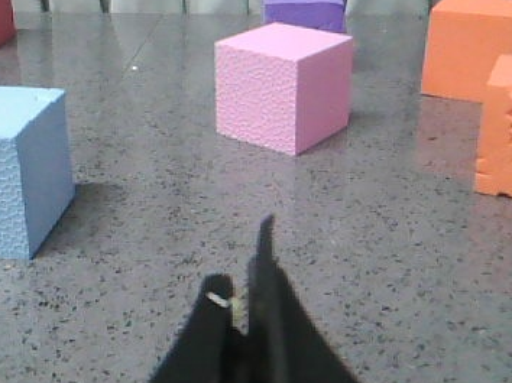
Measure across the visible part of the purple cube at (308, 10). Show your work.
Actual size ≈ 6.0 cm
Opposite edges: (263, 10), (343, 10)
Apparent size = 343 - 263 = 80 px
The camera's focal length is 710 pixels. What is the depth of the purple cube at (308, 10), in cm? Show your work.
Distance = focal length · actual size / apparent size = 710 · 6.0 / 80 = 53.2 cm
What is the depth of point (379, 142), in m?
0.437
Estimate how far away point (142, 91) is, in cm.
53.0
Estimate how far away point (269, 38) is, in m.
0.436
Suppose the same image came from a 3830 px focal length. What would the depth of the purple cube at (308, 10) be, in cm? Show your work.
Distance = focal length · actual size / apparent size = 3830 · 6.0 / 80 = 287.2 cm
